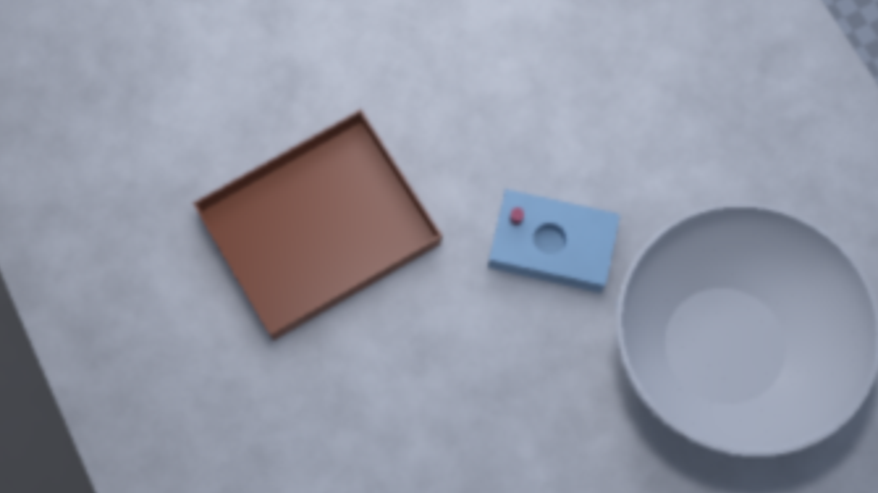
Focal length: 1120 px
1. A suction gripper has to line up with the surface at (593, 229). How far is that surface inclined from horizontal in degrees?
0 deg
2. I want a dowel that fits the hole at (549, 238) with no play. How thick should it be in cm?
3.5 cm
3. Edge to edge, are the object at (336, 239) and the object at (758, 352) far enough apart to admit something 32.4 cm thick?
Nope
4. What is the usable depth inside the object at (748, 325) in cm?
8.0 cm
